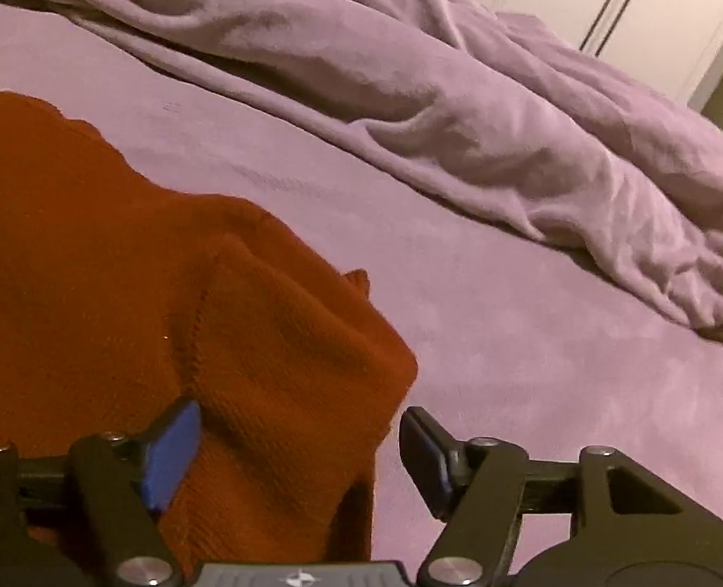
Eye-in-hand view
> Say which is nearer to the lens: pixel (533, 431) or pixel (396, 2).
Pixel (533, 431)
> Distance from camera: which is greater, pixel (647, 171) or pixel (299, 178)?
Pixel (647, 171)
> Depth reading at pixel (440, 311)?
308 mm
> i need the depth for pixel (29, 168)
181 mm
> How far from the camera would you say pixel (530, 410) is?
272 mm
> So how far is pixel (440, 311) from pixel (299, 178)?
138 mm
